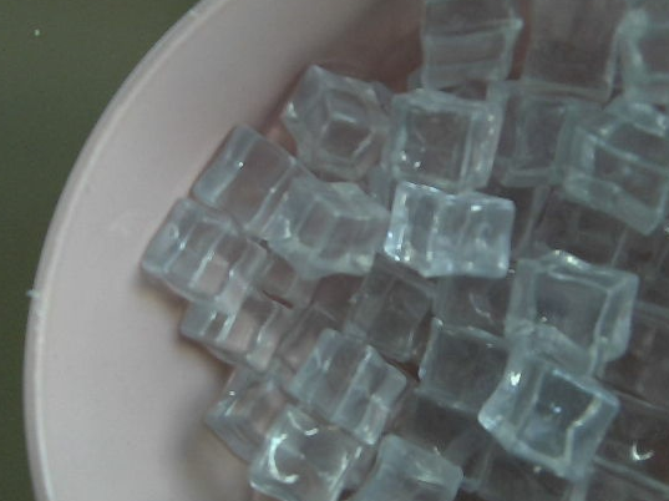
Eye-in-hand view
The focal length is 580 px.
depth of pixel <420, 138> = 146 mm
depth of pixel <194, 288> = 152 mm
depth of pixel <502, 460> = 148 mm
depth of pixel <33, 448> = 121 mm
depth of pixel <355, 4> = 138 mm
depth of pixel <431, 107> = 143 mm
